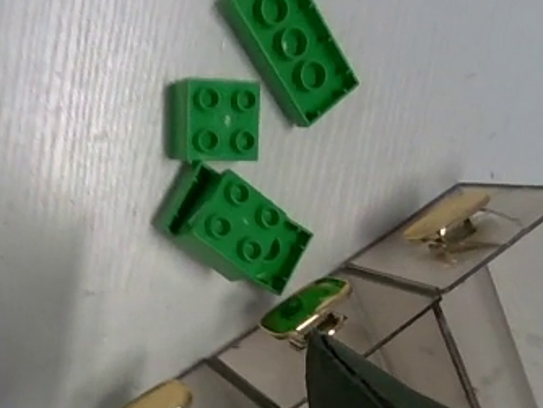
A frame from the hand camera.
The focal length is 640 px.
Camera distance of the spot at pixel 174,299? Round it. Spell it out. twenty-seven centimetres
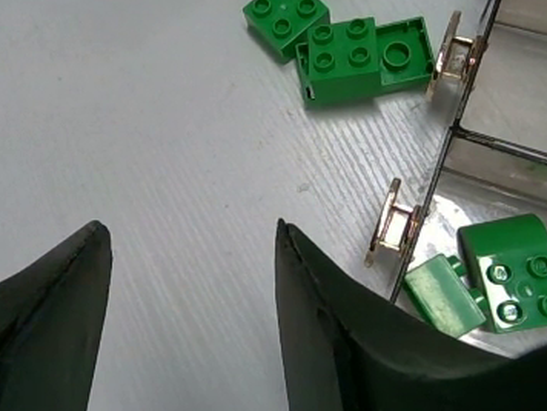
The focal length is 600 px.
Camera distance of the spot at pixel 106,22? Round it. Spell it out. thirty-three centimetres
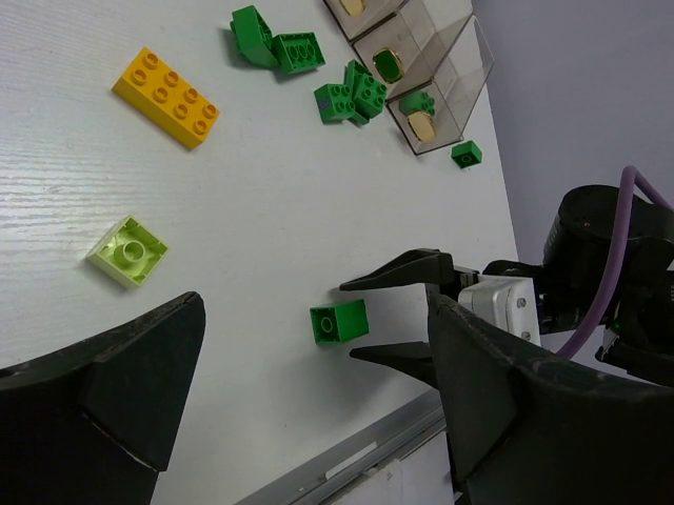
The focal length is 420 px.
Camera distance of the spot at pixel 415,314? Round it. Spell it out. forty-eight centimetres
